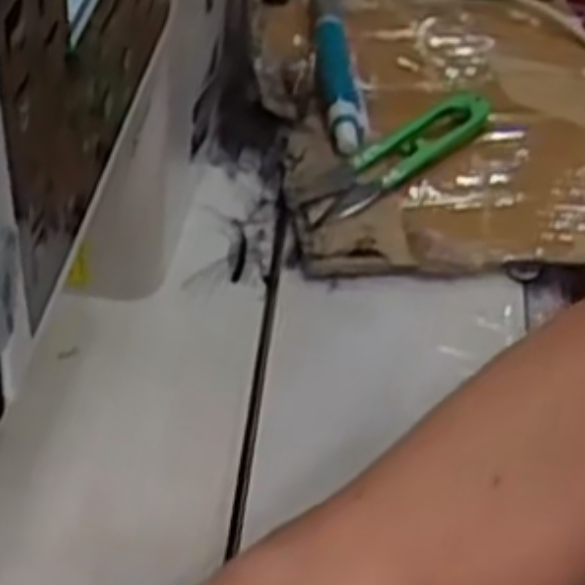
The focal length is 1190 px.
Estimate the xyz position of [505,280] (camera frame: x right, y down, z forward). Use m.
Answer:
(0.080, -0.004, 0.460)

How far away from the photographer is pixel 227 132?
1.642ft

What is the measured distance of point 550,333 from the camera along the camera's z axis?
14.79 inches

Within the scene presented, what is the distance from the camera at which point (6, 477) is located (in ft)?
1.181

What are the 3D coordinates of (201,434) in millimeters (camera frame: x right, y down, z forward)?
(-30, 47, 394)

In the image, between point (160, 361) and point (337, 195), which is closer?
point (160, 361)

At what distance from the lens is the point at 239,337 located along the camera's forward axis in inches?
16.79

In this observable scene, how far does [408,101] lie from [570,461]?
237 mm

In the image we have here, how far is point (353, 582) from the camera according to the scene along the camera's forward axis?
0.293 m

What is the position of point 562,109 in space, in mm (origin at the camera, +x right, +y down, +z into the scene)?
(114, -76, 525)

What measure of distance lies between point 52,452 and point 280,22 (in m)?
0.263

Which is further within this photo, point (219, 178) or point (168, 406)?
point (219, 178)

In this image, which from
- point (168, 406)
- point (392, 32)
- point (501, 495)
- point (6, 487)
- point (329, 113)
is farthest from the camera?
point (392, 32)

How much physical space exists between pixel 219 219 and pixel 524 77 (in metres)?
0.161

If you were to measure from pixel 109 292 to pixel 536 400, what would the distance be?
16.1 centimetres

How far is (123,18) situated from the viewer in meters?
0.288

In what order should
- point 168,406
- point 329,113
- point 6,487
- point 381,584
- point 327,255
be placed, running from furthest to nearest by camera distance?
point 329,113, point 327,255, point 168,406, point 6,487, point 381,584

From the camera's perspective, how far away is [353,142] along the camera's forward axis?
485 mm

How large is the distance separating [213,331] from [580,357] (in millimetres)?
131

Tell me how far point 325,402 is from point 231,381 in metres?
0.034

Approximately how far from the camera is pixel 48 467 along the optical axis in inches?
14.45

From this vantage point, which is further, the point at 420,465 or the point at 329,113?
the point at 329,113

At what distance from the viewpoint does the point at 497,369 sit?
365 mm
